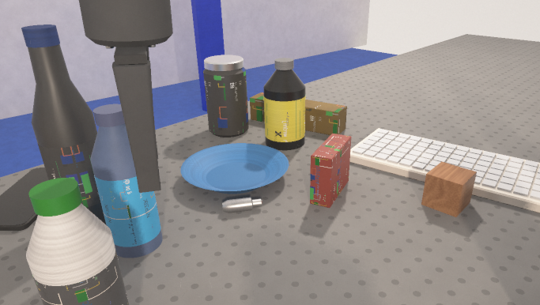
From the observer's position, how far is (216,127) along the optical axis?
74.3 cm

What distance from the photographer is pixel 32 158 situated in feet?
8.501

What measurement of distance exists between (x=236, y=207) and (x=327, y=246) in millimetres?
126

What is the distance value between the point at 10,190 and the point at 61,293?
0.363m

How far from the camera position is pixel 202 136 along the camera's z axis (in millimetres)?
760

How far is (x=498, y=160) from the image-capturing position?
60.3cm

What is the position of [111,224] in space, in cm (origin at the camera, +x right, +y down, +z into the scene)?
(-16.5, 7.6, 43.6)

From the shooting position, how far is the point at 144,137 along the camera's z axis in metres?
0.275

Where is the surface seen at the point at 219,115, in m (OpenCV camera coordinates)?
(-0.088, -0.064, 0.730)

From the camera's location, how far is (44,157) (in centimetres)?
44.8

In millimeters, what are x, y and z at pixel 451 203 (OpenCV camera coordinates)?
(222, 63, 500)

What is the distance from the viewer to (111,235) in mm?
311

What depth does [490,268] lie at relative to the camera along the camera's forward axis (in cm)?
41.6

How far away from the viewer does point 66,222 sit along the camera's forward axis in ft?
0.928
